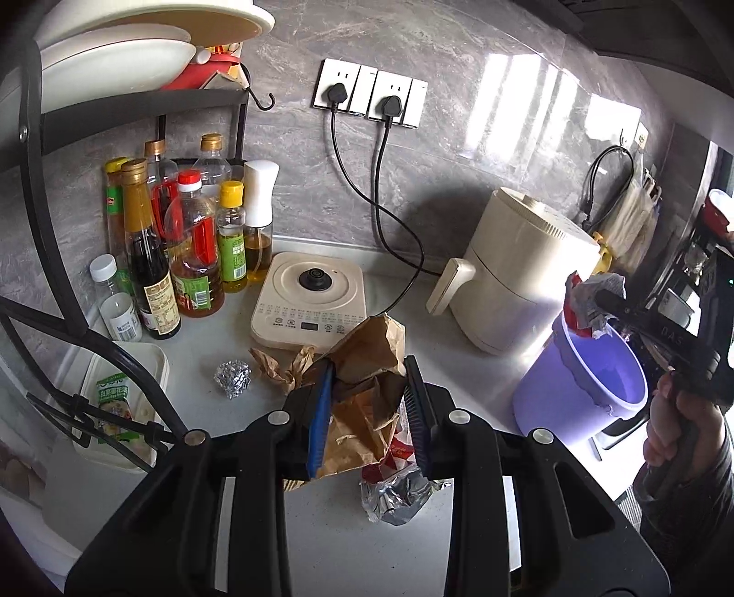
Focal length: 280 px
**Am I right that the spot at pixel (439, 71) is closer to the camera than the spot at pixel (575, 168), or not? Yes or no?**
yes

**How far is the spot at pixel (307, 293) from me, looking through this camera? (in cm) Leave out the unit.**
45.2

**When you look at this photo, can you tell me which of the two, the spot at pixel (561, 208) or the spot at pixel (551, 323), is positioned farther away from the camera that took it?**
spot at pixel (561, 208)

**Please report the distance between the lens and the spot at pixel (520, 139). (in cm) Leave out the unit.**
44.3

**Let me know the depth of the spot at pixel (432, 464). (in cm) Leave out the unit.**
6.6

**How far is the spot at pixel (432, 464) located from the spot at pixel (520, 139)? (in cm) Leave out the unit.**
59.5

